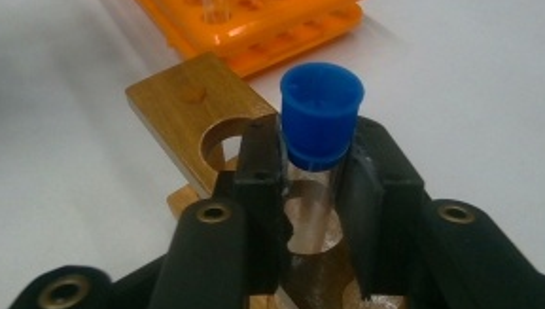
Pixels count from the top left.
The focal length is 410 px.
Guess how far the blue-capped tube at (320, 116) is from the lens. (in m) 0.074 m or so.
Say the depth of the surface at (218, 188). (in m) It's about 0.089 m away.
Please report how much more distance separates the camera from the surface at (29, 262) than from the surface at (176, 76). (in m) 0.051 m more distance.
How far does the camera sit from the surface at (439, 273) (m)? The depth is 0.063 m.
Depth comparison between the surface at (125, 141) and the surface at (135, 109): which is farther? The surface at (125, 141) is further.
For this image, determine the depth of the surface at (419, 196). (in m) Roughly 0.074 m.
